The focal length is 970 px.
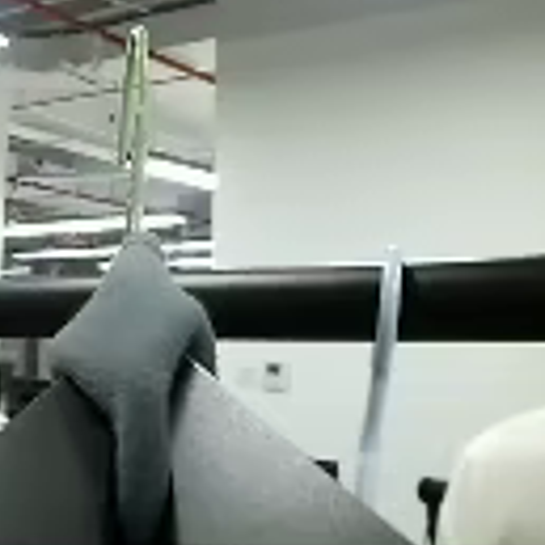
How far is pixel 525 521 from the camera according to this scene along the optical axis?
2.495 ft

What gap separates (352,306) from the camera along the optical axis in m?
0.36

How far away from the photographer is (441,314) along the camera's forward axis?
35.6cm

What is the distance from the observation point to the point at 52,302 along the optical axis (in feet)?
1.28

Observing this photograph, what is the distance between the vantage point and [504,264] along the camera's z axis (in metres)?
0.36

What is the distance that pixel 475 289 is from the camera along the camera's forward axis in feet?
1.15
